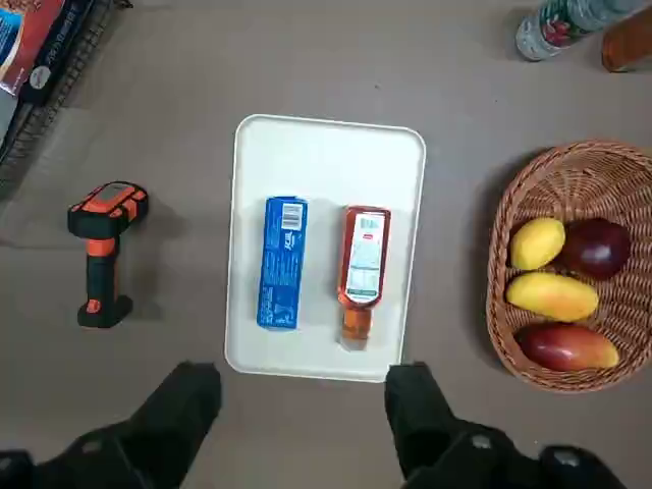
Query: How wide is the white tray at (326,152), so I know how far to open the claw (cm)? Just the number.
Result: 27.0
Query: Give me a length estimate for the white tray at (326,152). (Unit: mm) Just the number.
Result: 384
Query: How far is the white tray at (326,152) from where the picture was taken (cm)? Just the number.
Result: 55.4
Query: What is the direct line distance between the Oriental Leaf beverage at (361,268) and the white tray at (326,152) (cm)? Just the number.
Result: 17.1
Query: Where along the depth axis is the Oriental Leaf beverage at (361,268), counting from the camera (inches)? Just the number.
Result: 20.4
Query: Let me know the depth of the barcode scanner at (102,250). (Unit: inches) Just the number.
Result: 19.8
